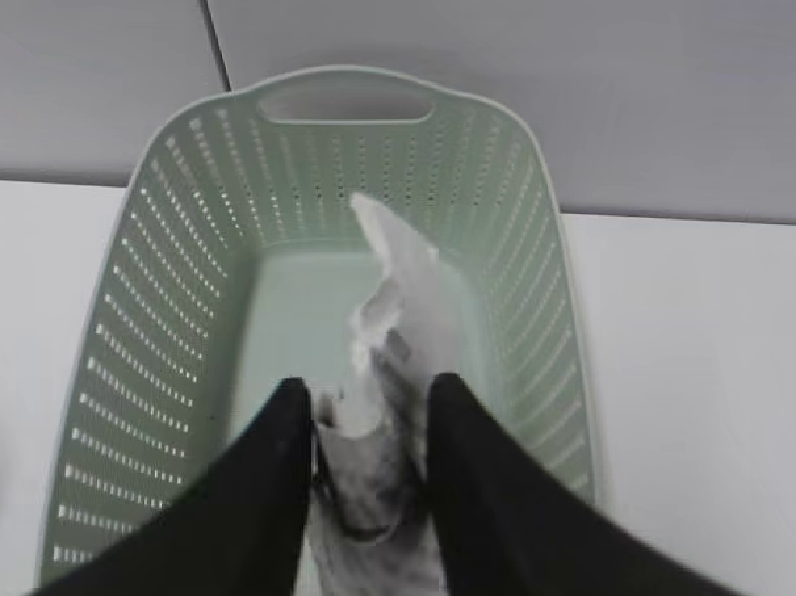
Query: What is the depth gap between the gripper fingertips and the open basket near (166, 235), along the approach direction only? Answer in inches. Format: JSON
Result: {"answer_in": 5.2}
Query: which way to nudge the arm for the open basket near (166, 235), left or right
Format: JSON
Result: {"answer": "left"}
